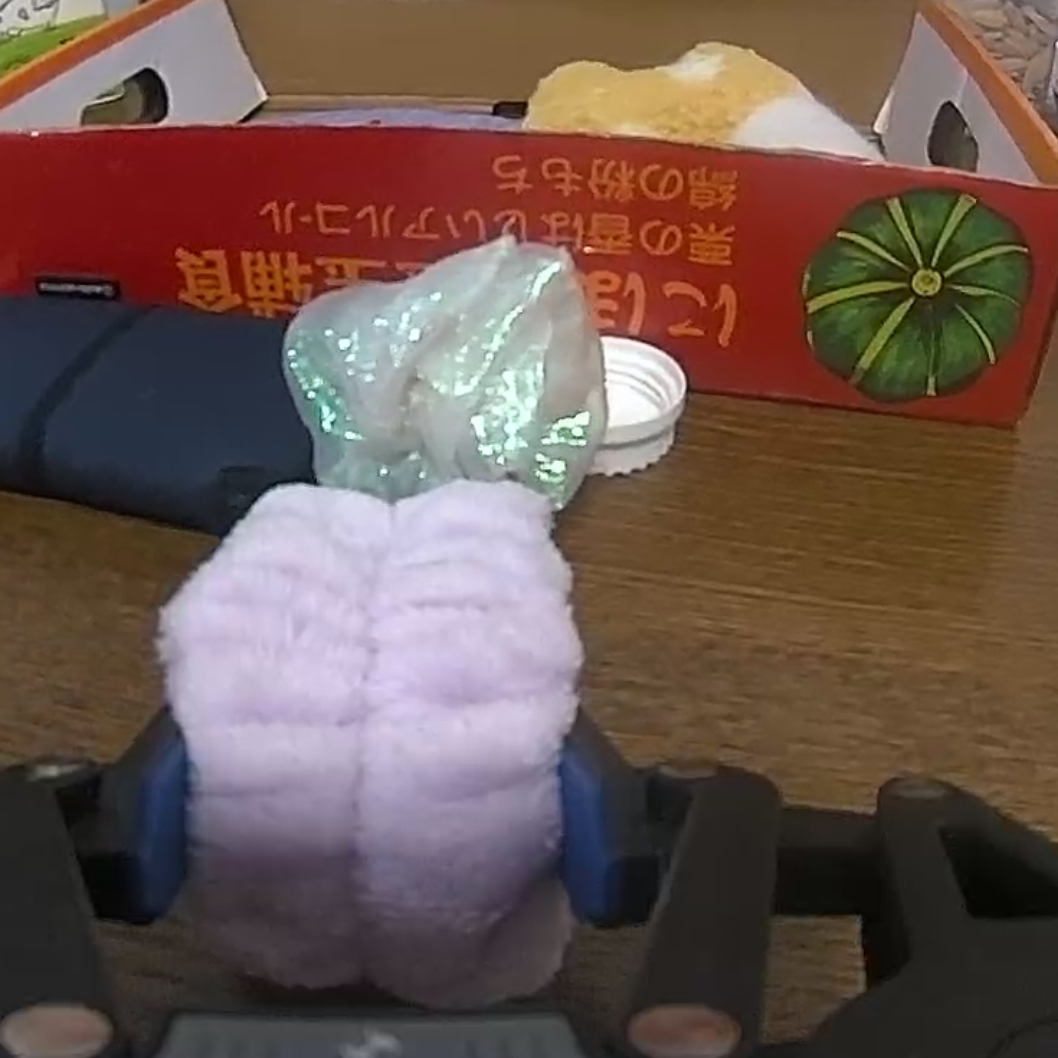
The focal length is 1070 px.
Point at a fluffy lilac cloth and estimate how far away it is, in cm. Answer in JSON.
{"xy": [373, 672], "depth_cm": 12.0}
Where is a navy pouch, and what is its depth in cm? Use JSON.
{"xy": [157, 412], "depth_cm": 24.0}
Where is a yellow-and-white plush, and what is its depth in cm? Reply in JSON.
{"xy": [717, 94], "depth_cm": 31.9}
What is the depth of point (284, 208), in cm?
27.3
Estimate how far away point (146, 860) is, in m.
0.094
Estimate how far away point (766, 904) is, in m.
0.070
